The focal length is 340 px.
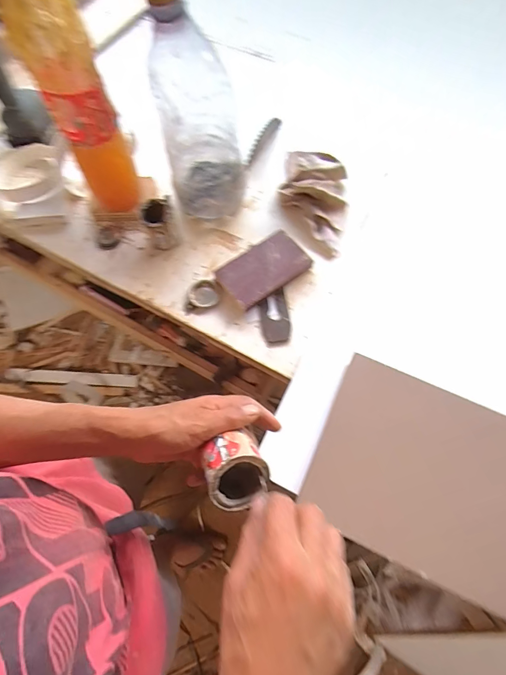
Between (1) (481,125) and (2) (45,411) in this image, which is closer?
(2) (45,411)

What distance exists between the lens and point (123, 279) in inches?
21.15

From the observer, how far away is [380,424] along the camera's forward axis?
493 mm

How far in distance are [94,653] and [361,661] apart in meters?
1.064

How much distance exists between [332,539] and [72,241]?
1.871 feet

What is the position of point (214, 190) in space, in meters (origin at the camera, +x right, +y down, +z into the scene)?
(-0.060, -0.226, 0.524)

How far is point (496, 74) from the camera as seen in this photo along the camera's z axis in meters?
1.127

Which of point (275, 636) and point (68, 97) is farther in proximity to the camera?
point (68, 97)

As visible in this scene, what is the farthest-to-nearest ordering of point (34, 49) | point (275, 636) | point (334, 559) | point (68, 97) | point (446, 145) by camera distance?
1. point (446, 145)
2. point (68, 97)
3. point (34, 49)
4. point (334, 559)
5. point (275, 636)

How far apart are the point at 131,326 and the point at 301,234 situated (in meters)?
0.423

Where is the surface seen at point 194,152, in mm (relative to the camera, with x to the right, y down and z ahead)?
(-93, -293, 541)

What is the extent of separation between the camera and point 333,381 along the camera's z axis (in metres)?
0.457

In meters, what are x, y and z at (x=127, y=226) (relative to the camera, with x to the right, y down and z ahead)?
(-0.211, -0.187, 0.574)

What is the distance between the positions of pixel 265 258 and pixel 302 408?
0.762 feet

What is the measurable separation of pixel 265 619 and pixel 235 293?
1.271 ft

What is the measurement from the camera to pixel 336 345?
486 millimetres

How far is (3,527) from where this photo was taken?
0.764 ft

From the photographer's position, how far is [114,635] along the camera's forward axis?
0.270 meters

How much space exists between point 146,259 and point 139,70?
0.671 m

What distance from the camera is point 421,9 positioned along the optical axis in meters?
1.102

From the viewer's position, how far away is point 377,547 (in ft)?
1.227

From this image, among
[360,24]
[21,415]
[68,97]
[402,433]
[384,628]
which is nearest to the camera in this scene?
[21,415]

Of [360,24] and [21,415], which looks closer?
[21,415]
